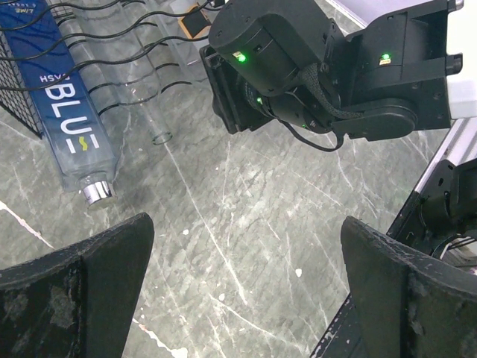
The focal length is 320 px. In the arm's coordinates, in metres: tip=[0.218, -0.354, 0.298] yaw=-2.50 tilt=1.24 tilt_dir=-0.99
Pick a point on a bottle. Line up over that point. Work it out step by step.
Bottle: pixel (133, 77)
Going straight down, the gripper lands at: (210, 268)
Gap right in the image: about -0.130 m
Gap up in the image: about 0.264 m
Image right, in the arm's axes = (cos(yaw), sin(yaw)) = (cos(-2.50), sin(-2.50)) = (-0.801, -0.598)
Image up, in the arm's axes = (-sin(yaw), cos(yaw)) = (0.598, -0.801)
Move = gap right * image right + gap up * image up = -0.130 * (-0.801, -0.598) + 0.264 * (0.598, -0.801) = (0.262, -0.134) m
Target = tip + move = (0.218, -0.354) + (0.262, -0.134) = (0.480, -0.488) m
Length of the move = sqrt(0.262^2 + (-0.134)^2) = 0.294 m
Lined up before moving (within 0.02 m)? 0.294 >= 0.02, so no
